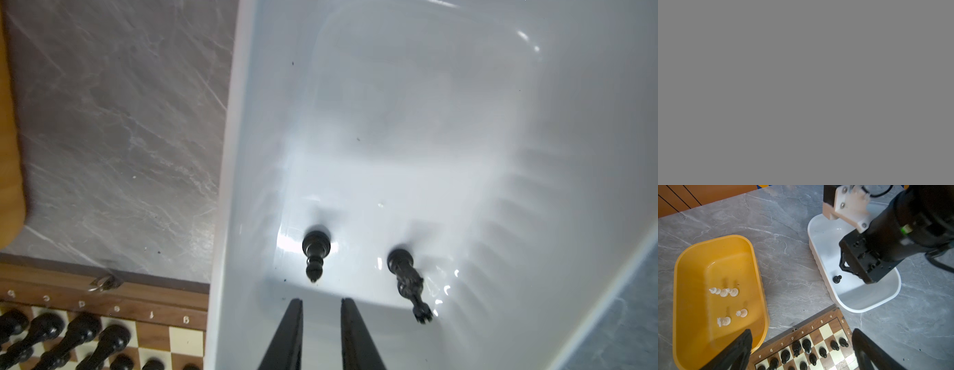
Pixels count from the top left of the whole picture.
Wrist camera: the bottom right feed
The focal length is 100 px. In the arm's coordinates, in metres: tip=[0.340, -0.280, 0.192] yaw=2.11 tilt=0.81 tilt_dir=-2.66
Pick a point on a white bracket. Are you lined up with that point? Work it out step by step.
White bracket: pixel (850, 206)
Where the gripper would land if lowered straight down: (797, 322)
Gap right in the image ≈ 0.071 m
Gap up in the image ≈ 0.153 m
Image right, in the arm's axes = (cos(yaw), sin(yaw)) = (cos(2.11), sin(2.11)) = (-0.513, 0.858)
Image up, in the arm's axes = (-sin(yaw), cos(yaw)) = (-0.858, -0.513)
Move = gap right * image right + gap up * image up = 0.071 * (-0.513, 0.858) + 0.153 * (-0.858, -0.513) = (-0.168, -0.018) m
Target = tip + move = (0.340, -0.280) + (-0.168, -0.018) = (0.172, -0.298) m
Length of the move = sqrt((-0.168)^2 + (-0.018)^2) = 0.169 m
Lined up (within 0.02 m)? 0.169 >= 0.02, so no
